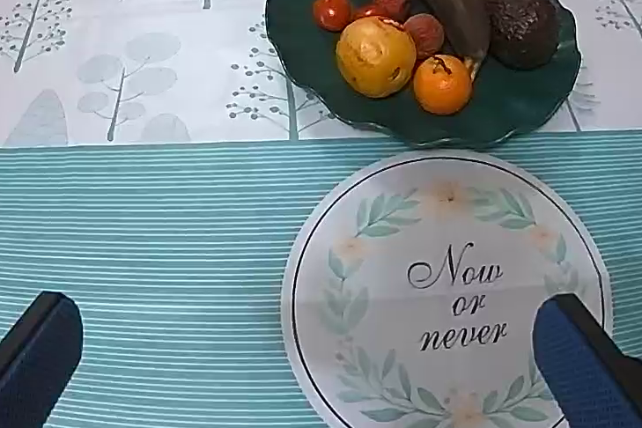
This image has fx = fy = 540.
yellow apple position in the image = (x=376, y=57)
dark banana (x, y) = (x=451, y=3)
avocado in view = 1
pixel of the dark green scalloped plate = (x=548, y=104)
